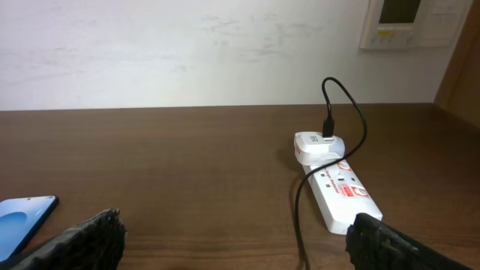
What forward distance along the approach axis separates the fingertips from the phone at pixel (25, 212)?
16.4 centimetres.
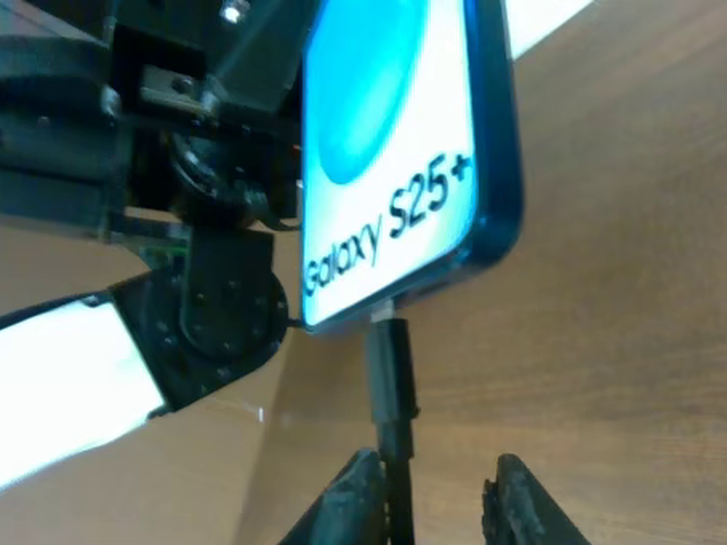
What forward distance along the approach axis separates the fingertips from the phone at pixel (412, 153)?
1.8 centimetres.
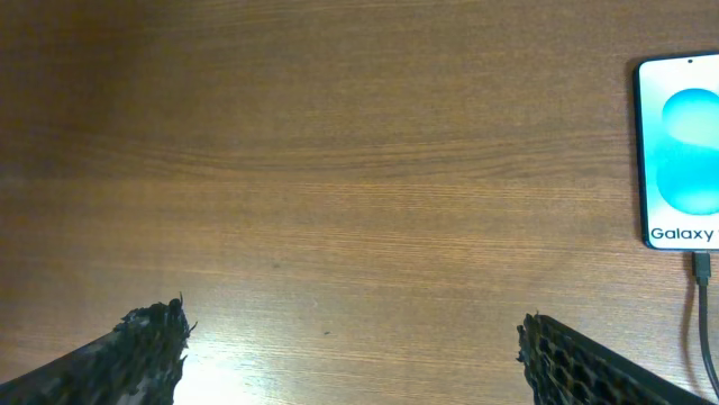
What forward distance along the approach axis separates the fingertips from the phone at pixel (675, 80)?
24.3 centimetres.
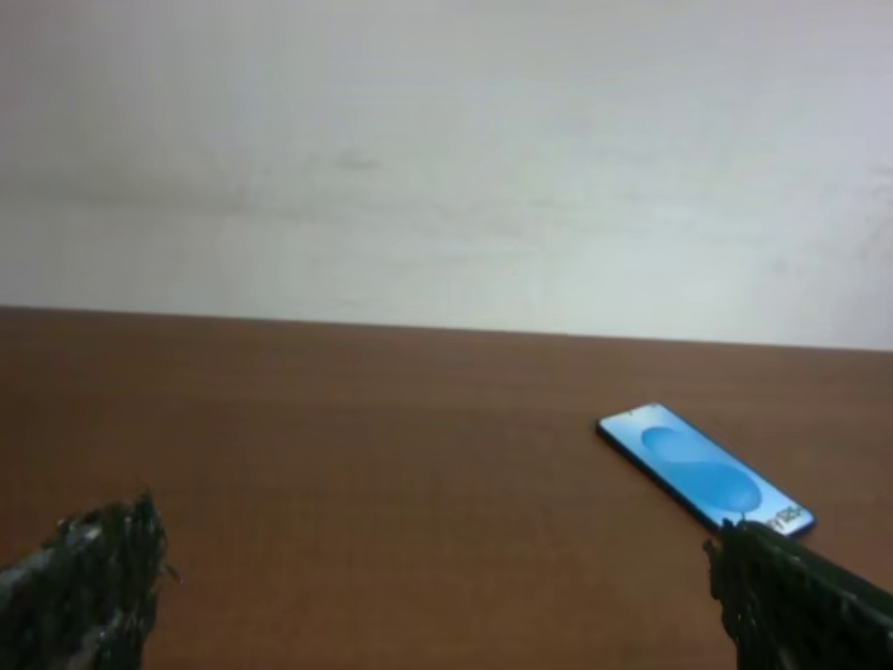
What forward distance along the approach axis separates the fingertips from the phone at pixel (722, 492)?
27.8 centimetres.
